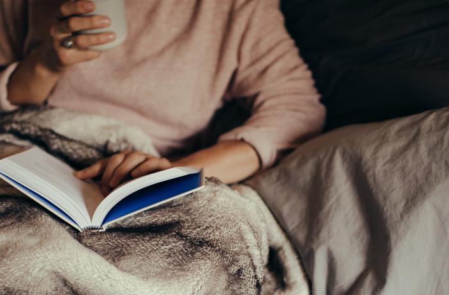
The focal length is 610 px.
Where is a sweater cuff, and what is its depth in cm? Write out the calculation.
Position in the image: (254, 142)
Opposite edges: (232, 129), (276, 157)
Size in the image = sqrt((276 - 232)^2 + (157 - 129)^2) = 52 px
True size: about 8.0 cm
Distance from the camera = focal length * true size / size in the image = 610 * 8.0 / 52 = 93.8 cm
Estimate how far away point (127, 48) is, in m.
0.99
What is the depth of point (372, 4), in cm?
93.2
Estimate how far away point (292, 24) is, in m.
1.04
